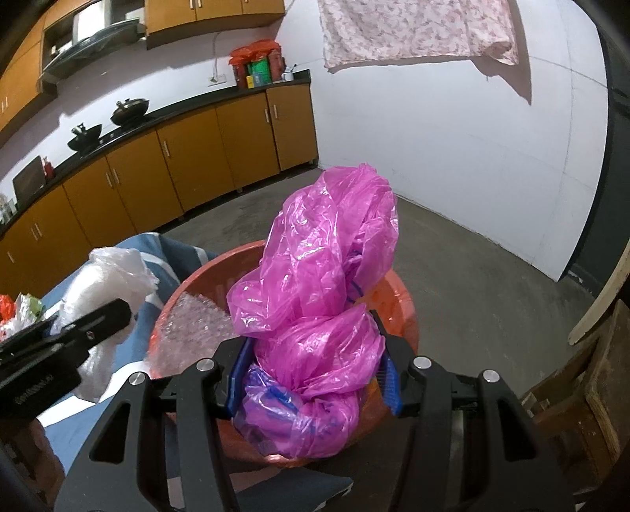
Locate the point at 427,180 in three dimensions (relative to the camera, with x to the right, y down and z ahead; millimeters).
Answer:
(610, -412, 1173)

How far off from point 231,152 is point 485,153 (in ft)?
4.95

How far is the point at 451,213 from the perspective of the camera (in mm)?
1141

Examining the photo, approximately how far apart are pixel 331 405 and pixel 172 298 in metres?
0.25

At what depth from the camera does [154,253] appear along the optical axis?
1.302ft

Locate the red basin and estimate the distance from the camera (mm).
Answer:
(402,311), 211 mm

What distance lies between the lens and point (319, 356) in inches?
3.01

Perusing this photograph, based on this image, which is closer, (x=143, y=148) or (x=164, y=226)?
(x=143, y=148)

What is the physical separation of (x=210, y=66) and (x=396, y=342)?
2.29 m

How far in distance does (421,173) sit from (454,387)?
1340mm

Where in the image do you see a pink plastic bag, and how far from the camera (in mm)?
(319, 284), 86 mm

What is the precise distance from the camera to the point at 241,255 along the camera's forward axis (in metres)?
0.32

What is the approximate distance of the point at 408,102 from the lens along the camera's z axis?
100.3cm

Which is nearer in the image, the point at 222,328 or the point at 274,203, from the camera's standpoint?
the point at 222,328

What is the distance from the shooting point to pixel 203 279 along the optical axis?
0.29m

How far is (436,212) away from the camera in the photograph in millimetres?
1224

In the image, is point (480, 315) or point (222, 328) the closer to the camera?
point (222, 328)

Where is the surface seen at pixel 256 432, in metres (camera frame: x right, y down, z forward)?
(-0.021, 0.062, 0.067)

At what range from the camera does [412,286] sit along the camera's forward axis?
865mm
